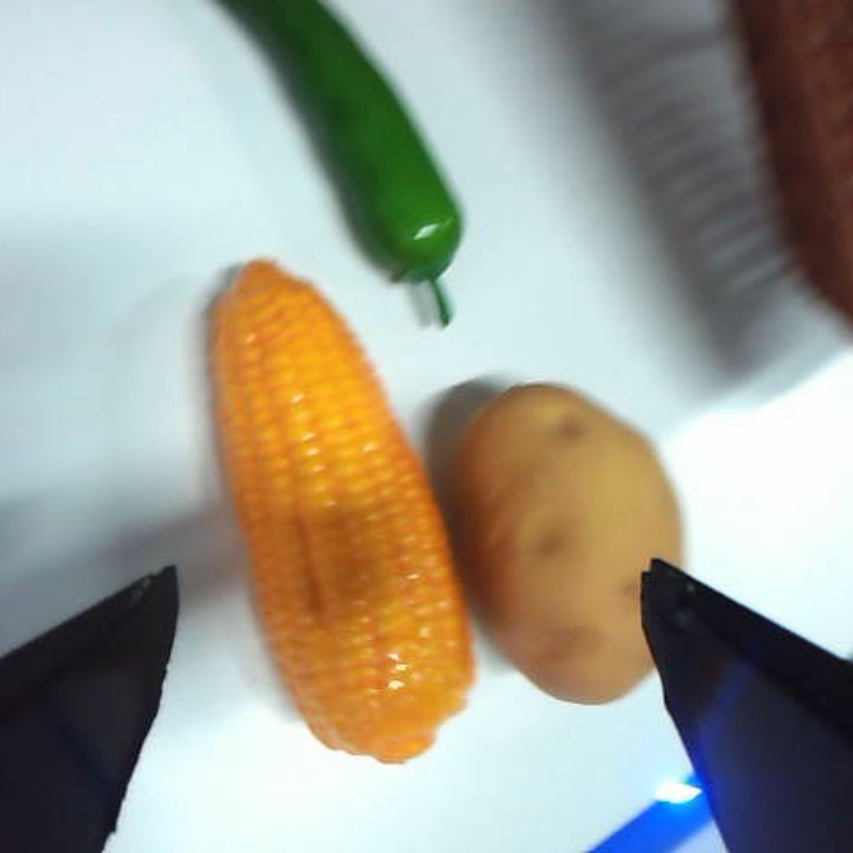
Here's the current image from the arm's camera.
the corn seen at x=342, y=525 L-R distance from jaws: 0.7 in to the left.
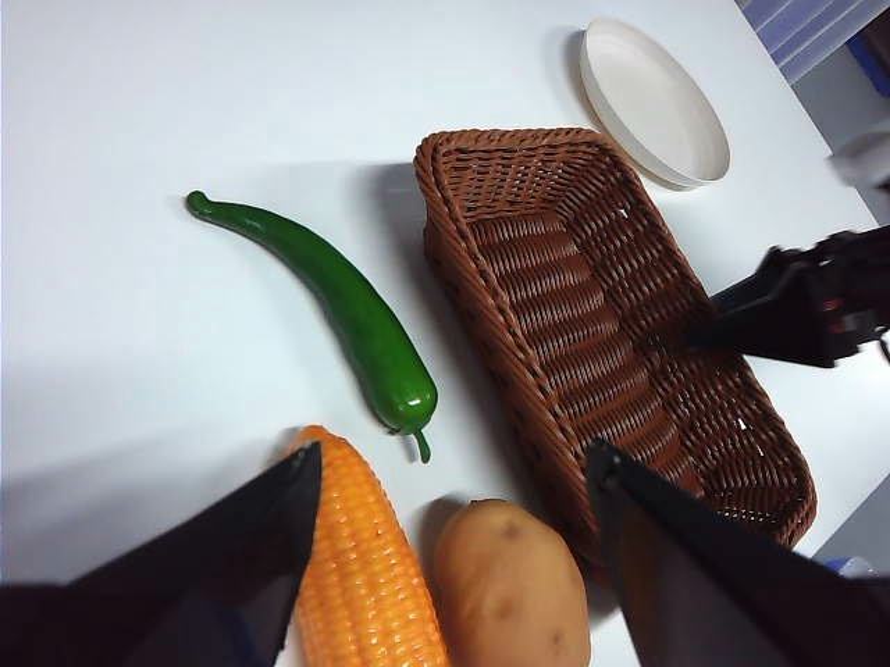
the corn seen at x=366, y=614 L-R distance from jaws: 1.3 in to the left.
